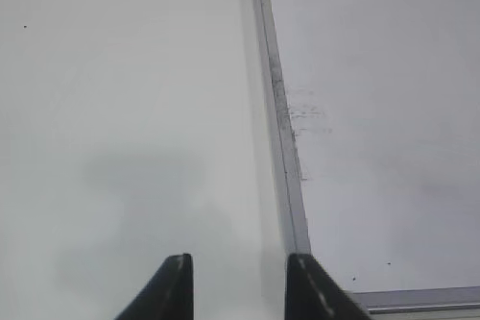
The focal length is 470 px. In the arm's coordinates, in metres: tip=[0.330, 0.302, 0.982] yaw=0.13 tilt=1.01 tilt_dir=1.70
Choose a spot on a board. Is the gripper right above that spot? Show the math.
Board: at (384, 190)
Where the gripper would land: below the image
Offset right in the image ≈ 0.118 m
Offset up in the image ≈ 0.160 m
Image right, in the arm's axes = (cos(yaw), sin(yaw)) = (cos(0.13), sin(0.13)) = (0.992, 0.130)
Image up, in the arm's axes = (-sin(yaw), cos(yaw)) = (-0.130, 0.992)
Move = offset right × image right + offset up × image up = 0.118 × (0.992, 0.130) + 0.160 × (-0.130, 0.992) = (0.096, 0.174) m
Target = tip + move = (0.330, 0.302) + (0.096, 0.174) = (0.426, 0.476) m
Length of the move = √(0.096² + 0.174²) = 0.199 m
Lined up (within 0.02 m)? 0.199 ≥ 0.02, so no
